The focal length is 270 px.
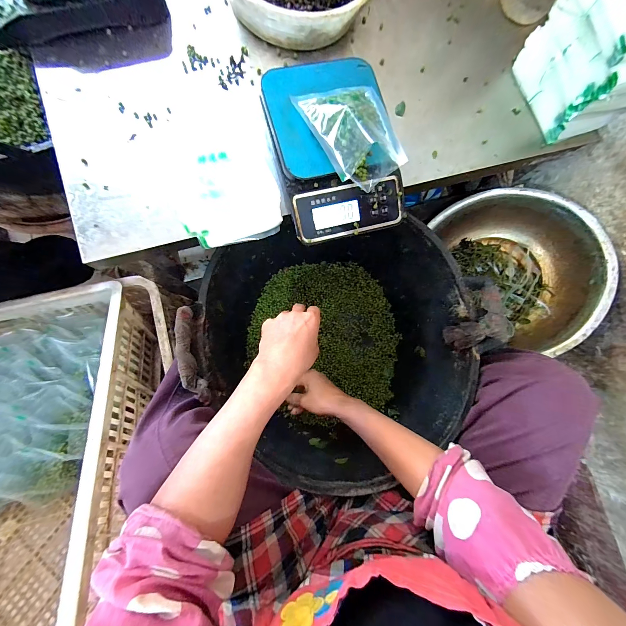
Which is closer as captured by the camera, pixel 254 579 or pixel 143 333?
pixel 254 579

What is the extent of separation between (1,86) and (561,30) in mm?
799

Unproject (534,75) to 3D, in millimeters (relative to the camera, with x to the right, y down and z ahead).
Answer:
(339, -365, 418)

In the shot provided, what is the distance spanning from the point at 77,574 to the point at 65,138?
1.639 feet

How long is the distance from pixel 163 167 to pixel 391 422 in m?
0.465

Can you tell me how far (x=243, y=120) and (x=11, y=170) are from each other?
501mm

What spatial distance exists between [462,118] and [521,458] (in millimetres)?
505

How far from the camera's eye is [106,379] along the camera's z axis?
0.391 metres

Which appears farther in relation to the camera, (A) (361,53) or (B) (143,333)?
(B) (143,333)

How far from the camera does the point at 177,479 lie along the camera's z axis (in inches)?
10.14

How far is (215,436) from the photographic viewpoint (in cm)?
26.5

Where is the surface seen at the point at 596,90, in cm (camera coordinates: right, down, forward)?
(37.1, -29.2, 35.6)

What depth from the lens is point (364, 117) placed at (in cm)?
29.7

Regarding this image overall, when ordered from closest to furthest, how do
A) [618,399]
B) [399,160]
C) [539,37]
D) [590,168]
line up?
[399,160]
[539,37]
[590,168]
[618,399]

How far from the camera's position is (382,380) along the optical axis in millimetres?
596

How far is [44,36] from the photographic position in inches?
13.69

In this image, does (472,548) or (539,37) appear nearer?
(472,548)

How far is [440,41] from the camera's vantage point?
0.433 metres

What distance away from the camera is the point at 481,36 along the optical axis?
44.6 cm

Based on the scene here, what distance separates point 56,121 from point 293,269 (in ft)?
1.333

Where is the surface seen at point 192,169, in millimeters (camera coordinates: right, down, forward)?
(-155, -184, 350)

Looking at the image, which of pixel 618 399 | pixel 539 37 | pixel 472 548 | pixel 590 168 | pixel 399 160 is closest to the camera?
pixel 472 548

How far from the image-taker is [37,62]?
0.354m
